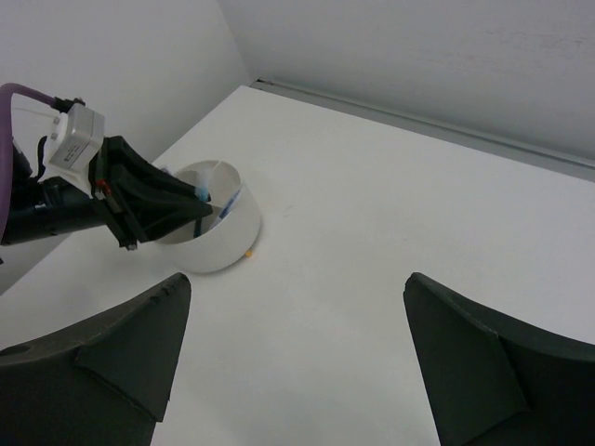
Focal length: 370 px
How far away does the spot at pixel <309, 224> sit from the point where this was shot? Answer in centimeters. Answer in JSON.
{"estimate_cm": 52.7}
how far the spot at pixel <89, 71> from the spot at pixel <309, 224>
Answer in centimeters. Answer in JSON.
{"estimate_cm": 51.0}
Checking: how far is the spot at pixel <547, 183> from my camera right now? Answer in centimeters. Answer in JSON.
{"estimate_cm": 46.0}
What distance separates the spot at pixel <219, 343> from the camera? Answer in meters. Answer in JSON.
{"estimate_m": 0.451}
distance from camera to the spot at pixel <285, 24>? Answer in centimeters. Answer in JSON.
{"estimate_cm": 70.6}
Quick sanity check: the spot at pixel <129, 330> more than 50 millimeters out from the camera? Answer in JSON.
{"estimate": true}
